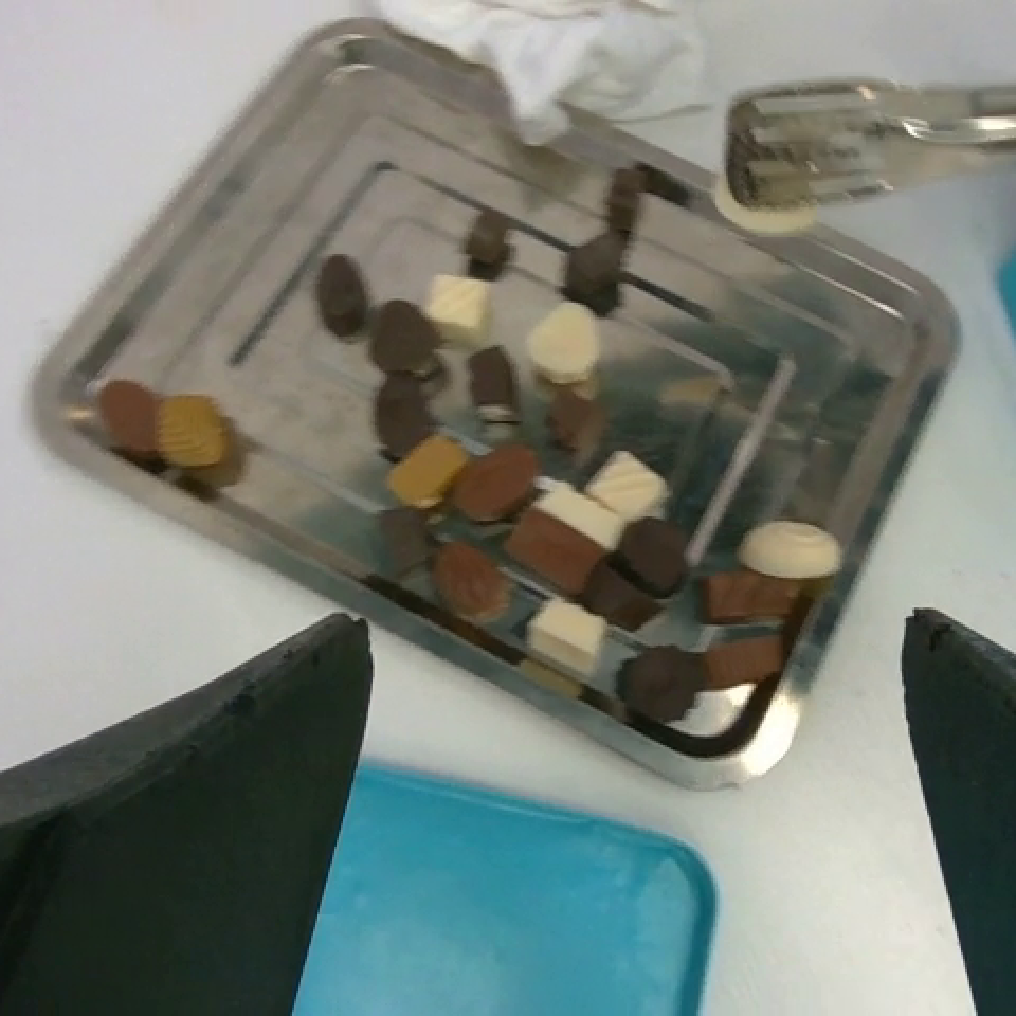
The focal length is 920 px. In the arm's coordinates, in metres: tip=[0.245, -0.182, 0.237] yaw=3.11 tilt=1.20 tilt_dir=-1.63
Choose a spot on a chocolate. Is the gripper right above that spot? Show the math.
Chocolate: at (665, 672)
Where the gripper would land: (606, 735)
Offset right in the image: about 0.023 m
Offset up in the image: about 0.024 m
Image right, in the arm's axes = (cos(yaw), sin(yaw)) = (cos(3.11), sin(3.11)) = (-1.000, 0.032)
Image up, in the arm's axes = (-sin(yaw), cos(yaw)) = (-0.032, -1.000)
Move = offset right * image right + offset up * image up = 0.023 * (-1.000, 0.032) + 0.024 * (-0.032, -1.000) = (-0.024, -0.023) m
Target = tip + move = (0.245, -0.182) + (-0.024, -0.023) = (0.221, -0.205) m
Distance to move = sqrt((-0.024)^2 + (-0.023)^2) = 0.033 m
Lined up (within 0.02 m)? 0.033 >= 0.02, so no
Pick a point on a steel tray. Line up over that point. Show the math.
Steel tray: at (777, 339)
Where the gripper would land: (606, 735)
Offset right in the image: about 0.078 m
Offset up in the image: about 0.179 m
Image right, in the arm's axes = (cos(yaw), sin(yaw)) = (cos(3.11), sin(3.11)) = (-1.000, 0.032)
Image up, in the arm's axes = (-sin(yaw), cos(yaw)) = (-0.032, -1.000)
Move = offset right * image right + offset up * image up = 0.078 * (-1.000, 0.032) + 0.179 * (-0.032, -1.000) = (-0.084, -0.177) m
Target = tip + move = (0.245, -0.182) + (-0.084, -0.177) = (0.161, -0.359) m
Distance to move = sqrt((-0.084)^2 + (-0.177)^2) = 0.196 m
Lined up to begin with (within 0.02 m)? 0.196 >= 0.02, so no
